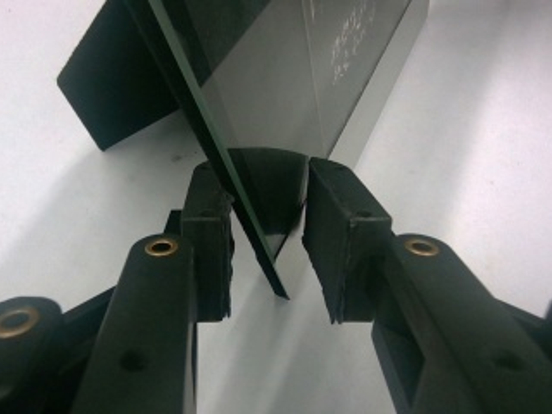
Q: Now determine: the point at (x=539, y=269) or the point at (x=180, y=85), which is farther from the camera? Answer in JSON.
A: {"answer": "point at (x=539, y=269)"}
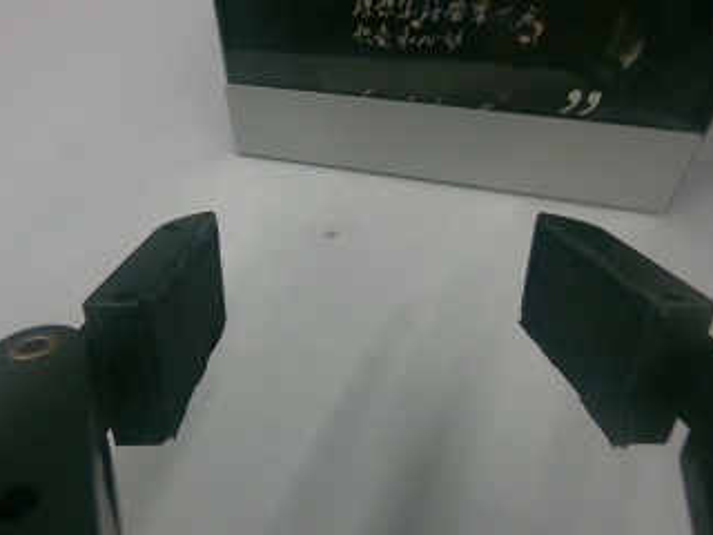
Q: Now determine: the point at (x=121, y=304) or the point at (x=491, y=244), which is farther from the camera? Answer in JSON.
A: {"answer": "point at (x=491, y=244)"}
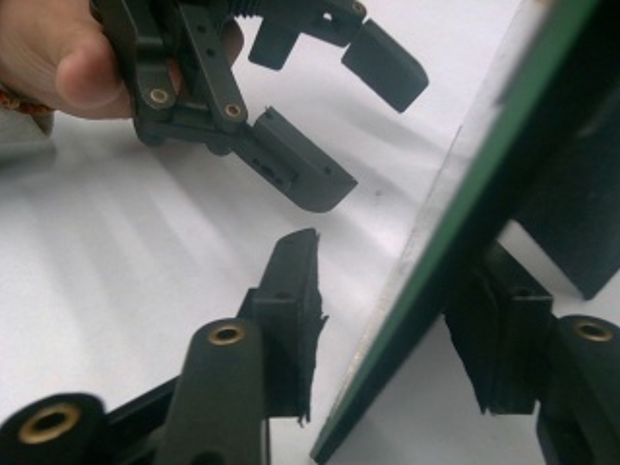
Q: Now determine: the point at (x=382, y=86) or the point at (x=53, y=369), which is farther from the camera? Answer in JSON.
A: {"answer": "point at (x=382, y=86)"}
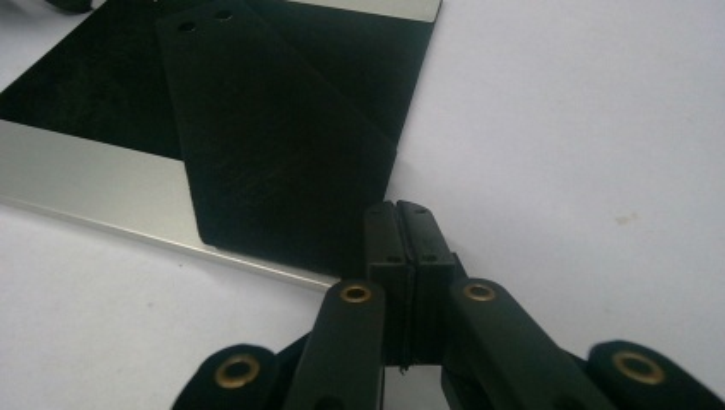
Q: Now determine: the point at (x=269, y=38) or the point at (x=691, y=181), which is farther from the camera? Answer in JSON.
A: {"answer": "point at (x=269, y=38)"}
